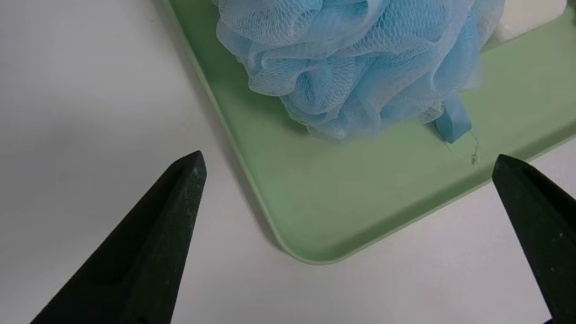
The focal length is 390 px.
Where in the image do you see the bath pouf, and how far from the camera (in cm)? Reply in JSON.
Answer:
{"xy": [356, 44], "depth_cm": 16.4}

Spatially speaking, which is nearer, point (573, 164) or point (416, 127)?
point (416, 127)

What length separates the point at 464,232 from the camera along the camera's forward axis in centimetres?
27.8

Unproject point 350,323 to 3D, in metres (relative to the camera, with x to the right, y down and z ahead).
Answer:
(0.045, 0.114, 0.268)

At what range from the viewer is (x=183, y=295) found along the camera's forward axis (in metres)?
0.25

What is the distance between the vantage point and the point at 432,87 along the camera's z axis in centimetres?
18.2

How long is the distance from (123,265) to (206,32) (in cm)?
18.5

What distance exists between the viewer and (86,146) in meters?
0.23

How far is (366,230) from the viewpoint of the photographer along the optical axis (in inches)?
10.31

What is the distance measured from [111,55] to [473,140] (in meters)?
0.24

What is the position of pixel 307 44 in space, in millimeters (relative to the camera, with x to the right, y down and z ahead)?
(8, -49, 165)

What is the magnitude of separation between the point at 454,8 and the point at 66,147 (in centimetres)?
21.5

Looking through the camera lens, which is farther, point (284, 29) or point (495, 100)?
point (495, 100)

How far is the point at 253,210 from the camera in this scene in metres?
0.25

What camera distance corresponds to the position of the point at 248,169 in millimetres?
244

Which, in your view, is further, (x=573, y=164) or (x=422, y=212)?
(x=573, y=164)

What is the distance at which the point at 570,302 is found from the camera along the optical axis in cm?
8.0

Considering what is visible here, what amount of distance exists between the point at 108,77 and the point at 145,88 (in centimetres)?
2.1
